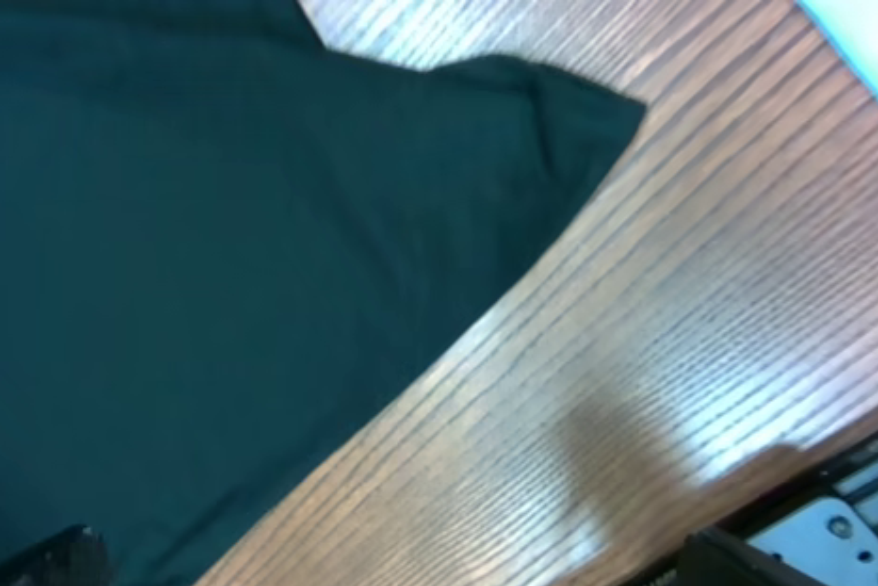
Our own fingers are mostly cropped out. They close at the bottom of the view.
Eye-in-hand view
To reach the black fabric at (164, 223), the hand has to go left.
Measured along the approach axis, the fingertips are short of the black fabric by 10.3 in.
